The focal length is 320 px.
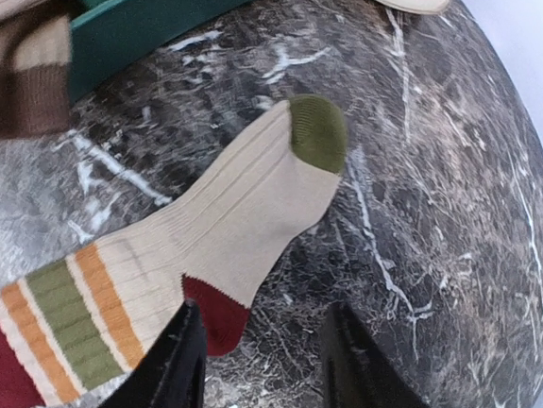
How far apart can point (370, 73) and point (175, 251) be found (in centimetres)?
21.5

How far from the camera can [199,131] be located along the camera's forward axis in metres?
0.204

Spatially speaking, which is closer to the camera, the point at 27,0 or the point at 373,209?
the point at 27,0

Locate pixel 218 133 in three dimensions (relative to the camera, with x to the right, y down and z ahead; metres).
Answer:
(-0.035, -0.046, 0.208)

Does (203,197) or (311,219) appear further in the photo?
(311,219)

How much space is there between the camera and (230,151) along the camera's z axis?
203 mm

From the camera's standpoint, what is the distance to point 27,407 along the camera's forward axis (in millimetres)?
141

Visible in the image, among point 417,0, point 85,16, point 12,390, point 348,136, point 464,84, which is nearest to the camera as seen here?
point 85,16

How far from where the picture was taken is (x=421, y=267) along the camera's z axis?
25.9cm

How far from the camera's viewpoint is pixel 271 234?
0.681 ft

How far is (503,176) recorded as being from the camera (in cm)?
32.1

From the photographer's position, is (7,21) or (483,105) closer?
(7,21)

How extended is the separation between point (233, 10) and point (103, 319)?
23.8 centimetres

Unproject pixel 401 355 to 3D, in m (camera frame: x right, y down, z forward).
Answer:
(0.114, 0.131, 0.245)

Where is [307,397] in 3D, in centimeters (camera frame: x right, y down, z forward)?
(2.8, 14.5, 21.3)

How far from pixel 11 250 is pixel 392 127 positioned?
0.300m

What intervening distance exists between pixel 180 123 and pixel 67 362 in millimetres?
173

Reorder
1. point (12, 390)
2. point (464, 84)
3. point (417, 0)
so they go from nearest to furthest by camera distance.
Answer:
point (12, 390), point (417, 0), point (464, 84)

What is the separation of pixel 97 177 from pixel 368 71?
23.0cm

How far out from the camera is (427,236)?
0.263 meters

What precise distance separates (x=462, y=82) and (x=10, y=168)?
42.7cm

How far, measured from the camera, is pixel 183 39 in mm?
205

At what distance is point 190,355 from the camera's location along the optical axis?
0.071 metres
